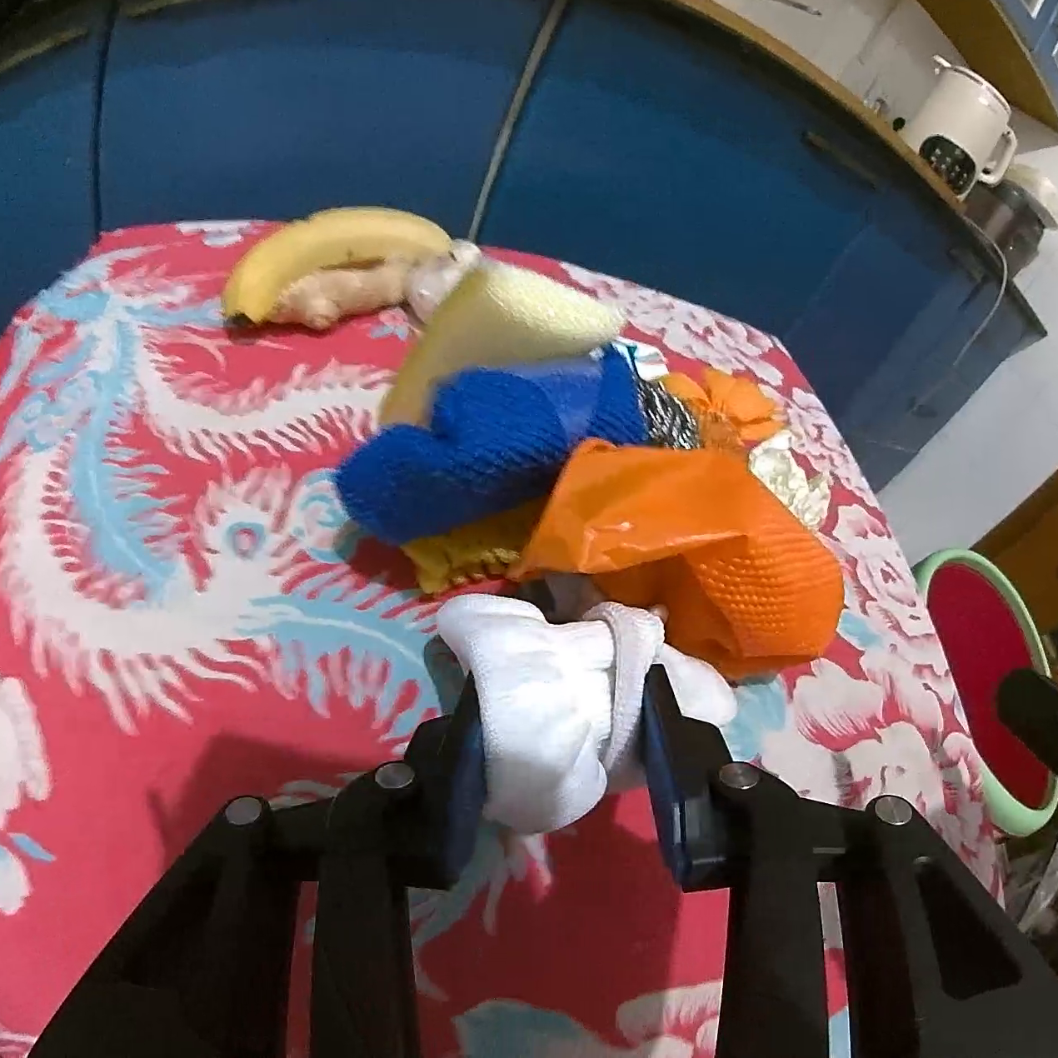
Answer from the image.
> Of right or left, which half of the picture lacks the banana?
Right
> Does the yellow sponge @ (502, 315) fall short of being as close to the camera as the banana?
No
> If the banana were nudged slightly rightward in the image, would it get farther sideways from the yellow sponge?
No
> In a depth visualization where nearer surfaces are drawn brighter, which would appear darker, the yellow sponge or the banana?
The banana
